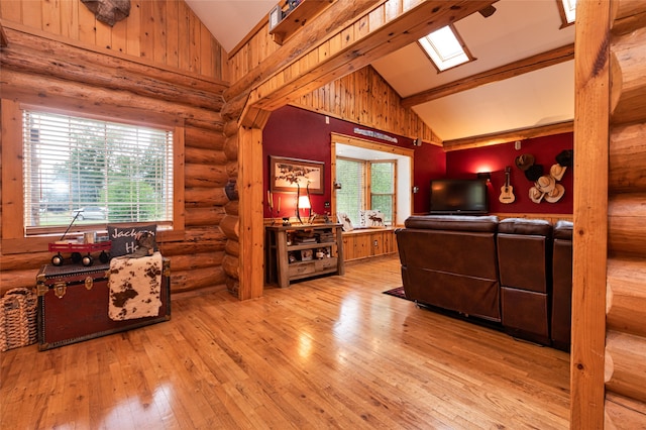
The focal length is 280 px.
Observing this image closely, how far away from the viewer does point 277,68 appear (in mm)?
2816

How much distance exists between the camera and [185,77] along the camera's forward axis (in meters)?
3.60

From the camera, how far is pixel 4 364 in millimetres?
2090

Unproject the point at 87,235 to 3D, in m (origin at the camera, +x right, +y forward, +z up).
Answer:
(-2.27, 2.73, -0.20)

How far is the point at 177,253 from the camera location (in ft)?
11.7

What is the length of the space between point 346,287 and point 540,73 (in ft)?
16.8

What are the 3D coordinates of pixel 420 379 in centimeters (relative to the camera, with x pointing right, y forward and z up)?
(65, 190, -110)

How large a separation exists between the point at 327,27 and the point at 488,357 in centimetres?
281

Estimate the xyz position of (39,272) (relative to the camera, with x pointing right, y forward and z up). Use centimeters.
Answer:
(-245, 246, -49)

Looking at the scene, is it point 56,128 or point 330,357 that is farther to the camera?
point 56,128

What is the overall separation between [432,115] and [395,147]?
1480 mm

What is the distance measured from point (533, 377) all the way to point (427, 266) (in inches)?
47.4

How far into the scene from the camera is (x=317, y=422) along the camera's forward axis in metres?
1.53

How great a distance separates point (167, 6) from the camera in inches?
137

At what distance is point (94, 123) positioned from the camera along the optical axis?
3068 mm

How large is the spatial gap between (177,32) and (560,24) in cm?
549

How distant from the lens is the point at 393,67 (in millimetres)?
5910

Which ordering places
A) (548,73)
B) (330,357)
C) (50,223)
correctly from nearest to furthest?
(330,357), (50,223), (548,73)

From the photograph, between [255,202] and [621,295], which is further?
[255,202]

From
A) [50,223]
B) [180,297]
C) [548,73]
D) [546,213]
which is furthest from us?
[546,213]

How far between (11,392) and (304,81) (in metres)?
3.04

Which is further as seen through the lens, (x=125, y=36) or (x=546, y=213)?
(x=546, y=213)

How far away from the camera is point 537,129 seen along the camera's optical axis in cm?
614
